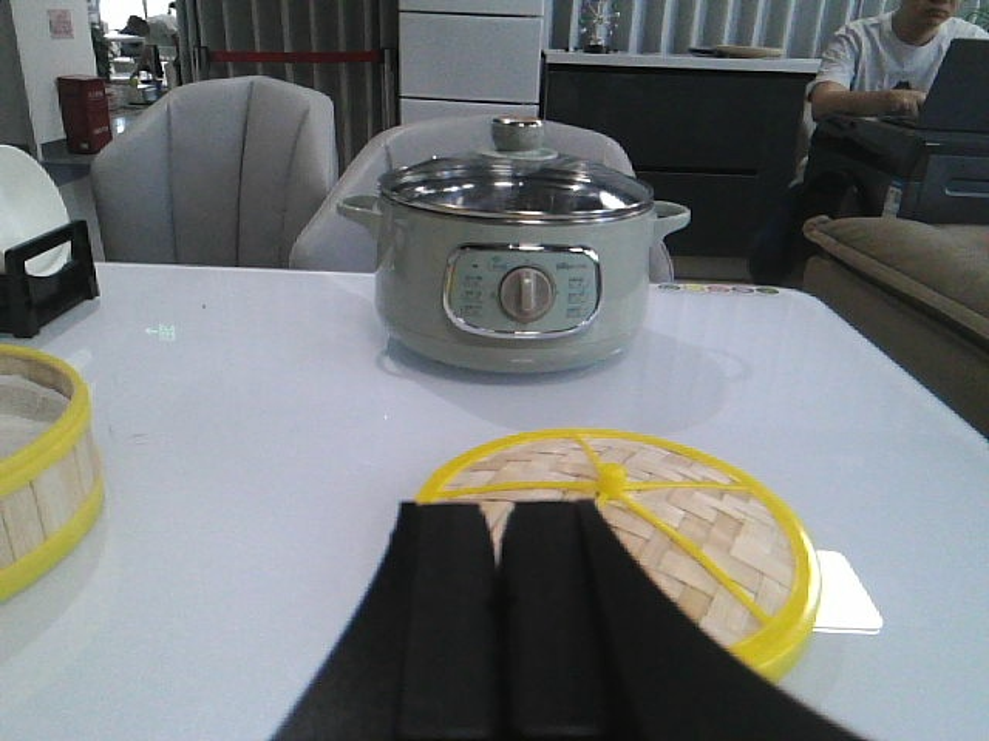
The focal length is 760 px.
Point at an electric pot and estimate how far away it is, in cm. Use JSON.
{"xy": [516, 246], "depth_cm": 56.6}
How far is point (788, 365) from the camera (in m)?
0.687
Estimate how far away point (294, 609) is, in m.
0.377
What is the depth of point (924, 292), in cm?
131.9
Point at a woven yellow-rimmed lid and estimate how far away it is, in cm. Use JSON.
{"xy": [713, 536], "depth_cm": 39.0}
